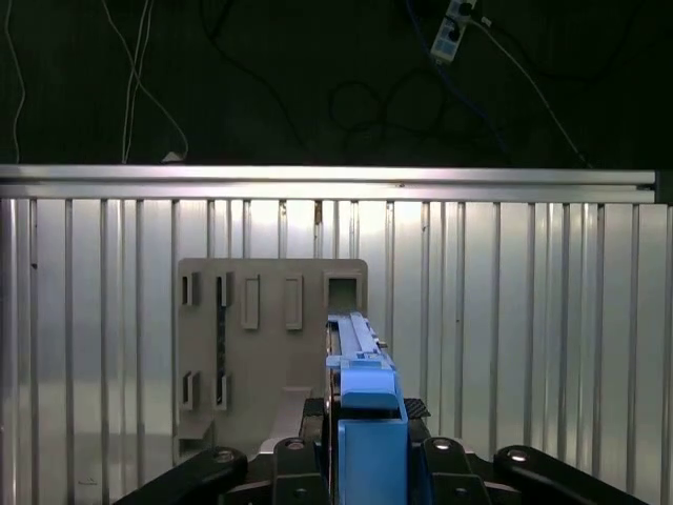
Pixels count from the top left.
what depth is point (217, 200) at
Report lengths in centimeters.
Maybe 46.5 centimeters.
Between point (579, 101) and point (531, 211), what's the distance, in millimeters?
I'd say 1088 millimeters.
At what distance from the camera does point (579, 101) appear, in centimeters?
About 129.9 centimeters from the camera.
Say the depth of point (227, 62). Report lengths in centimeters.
About 128.8 centimeters from the camera.
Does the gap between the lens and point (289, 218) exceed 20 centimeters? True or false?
true
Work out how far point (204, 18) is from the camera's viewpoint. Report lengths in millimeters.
Somewhere near 1285 millimeters.
